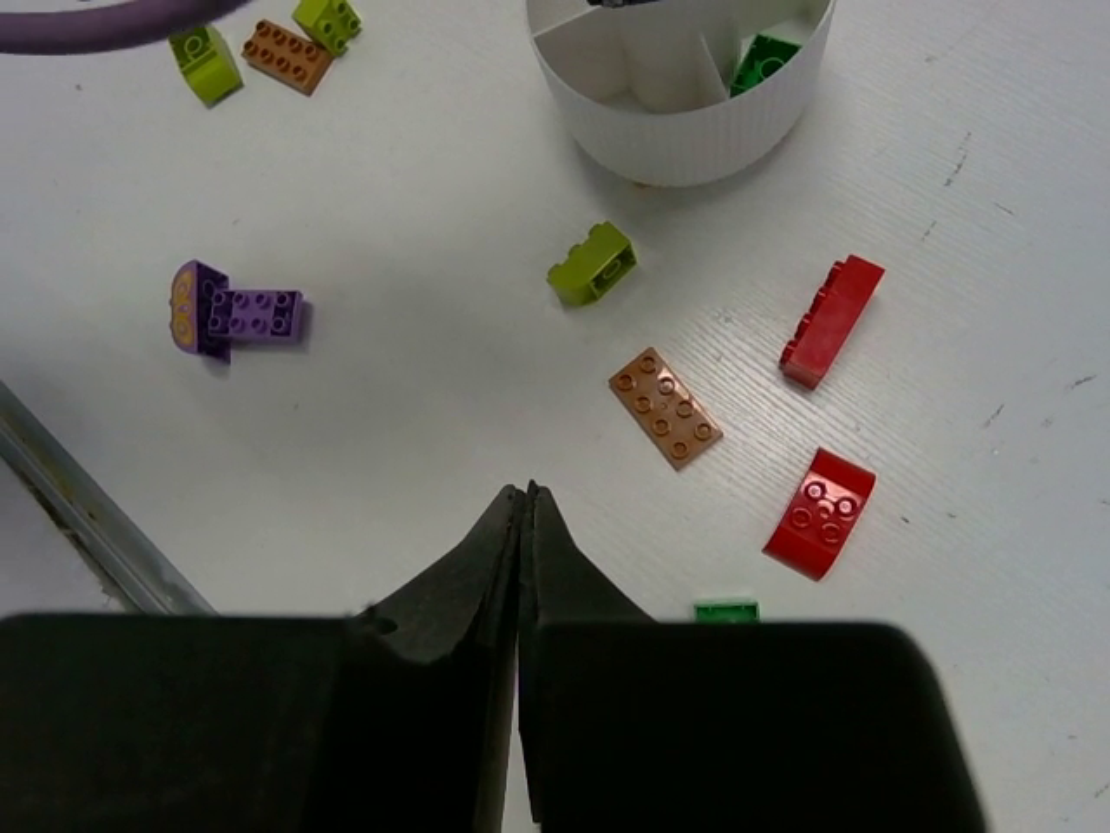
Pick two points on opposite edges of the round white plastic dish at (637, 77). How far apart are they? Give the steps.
Real size ≈ 13.0 cm
Edge pixels: (552, 92), (812, 92)
Apparent size = 812 - 552 = 260 px
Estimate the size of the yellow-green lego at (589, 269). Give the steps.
Real size ≈ 4.9 cm
Edge pixels: (561, 299), (623, 236)
Apparent size = √((623 - 561)² + (299 - 236)²) = 88 px
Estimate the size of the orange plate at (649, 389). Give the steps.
Real size ≈ 6.3 cm
Edge pixels: (629, 365), (700, 452)
Apparent size = √((700 - 629)² + (452 - 365)²) = 112 px
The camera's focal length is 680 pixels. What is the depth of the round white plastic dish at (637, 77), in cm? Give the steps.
Depth = focal length · real size / apparent size = 680 · 13.0 / 260 = 34.0 cm
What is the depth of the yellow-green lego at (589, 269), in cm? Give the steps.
Depth = focal length · real size / apparent size = 680 · 4.9 / 88 = 37.9 cm
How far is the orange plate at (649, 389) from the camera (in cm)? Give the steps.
Depth = focal length · real size / apparent size = 680 · 6.3 / 112 = 38.2 cm
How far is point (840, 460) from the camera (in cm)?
34.8
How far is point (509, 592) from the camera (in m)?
0.090
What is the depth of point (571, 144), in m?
0.420
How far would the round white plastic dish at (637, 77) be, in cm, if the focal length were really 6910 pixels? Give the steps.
Depth = focal length · real size / apparent size = 6910 · 13.0 / 260 = 345.5 cm
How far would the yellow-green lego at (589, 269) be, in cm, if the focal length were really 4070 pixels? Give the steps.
Depth = focal length · real size / apparent size = 4070 · 4.9 / 88 = 226.6 cm
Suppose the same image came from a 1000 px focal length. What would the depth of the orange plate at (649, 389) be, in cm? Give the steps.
Depth = focal length · real size / apparent size = 1000 · 6.3 / 112 = 56.2 cm
